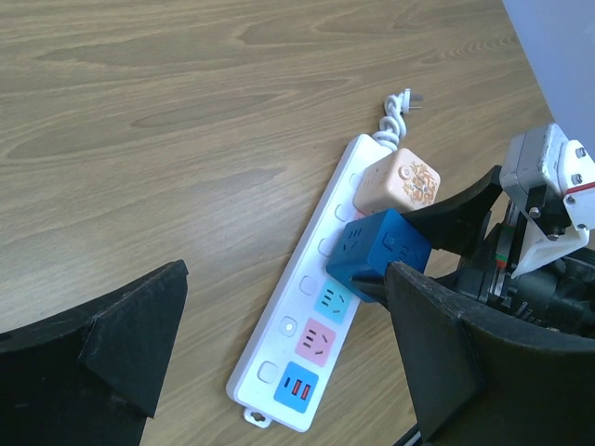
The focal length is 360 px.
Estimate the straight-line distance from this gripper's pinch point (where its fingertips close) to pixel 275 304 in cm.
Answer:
18.7

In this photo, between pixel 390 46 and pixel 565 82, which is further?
pixel 565 82

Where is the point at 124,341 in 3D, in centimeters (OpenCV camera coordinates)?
(-4.8, 3.1, 9.8)

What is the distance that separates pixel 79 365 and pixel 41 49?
1.095ft

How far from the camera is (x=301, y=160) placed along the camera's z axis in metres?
0.397

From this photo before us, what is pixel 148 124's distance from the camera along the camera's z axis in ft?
1.083

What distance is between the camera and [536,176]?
0.611 feet

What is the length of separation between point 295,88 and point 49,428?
0.396 m

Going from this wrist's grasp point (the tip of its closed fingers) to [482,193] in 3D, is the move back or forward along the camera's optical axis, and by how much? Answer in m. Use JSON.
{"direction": "forward", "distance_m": 0.111}

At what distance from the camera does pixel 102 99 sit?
317mm

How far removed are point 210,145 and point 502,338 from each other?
0.327m

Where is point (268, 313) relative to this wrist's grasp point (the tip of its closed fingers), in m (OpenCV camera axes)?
(-0.023, 0.061, 0.180)

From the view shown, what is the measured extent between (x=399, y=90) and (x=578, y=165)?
332 mm

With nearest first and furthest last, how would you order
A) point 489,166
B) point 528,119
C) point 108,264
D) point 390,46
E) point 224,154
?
point 108,264, point 224,154, point 390,46, point 489,166, point 528,119

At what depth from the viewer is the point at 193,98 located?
35.5 centimetres

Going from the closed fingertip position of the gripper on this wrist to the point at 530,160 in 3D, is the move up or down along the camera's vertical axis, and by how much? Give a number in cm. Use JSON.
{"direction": "up", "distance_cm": 5.3}

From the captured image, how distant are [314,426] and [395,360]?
0.116 metres

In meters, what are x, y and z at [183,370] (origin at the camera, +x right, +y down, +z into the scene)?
(-0.098, 0.119, 0.304)

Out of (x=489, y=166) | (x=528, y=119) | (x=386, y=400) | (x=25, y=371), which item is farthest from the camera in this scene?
(x=528, y=119)

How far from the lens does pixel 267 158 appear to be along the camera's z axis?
0.378 m

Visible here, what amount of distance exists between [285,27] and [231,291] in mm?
309

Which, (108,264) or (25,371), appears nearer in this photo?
(25,371)

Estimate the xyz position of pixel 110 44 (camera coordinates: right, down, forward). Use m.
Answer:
(-0.174, -0.168, 0.329)

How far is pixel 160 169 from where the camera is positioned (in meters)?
0.328

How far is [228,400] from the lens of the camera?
1.035 feet

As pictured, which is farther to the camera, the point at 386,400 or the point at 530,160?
the point at 386,400

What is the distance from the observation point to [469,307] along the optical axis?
9.4 cm
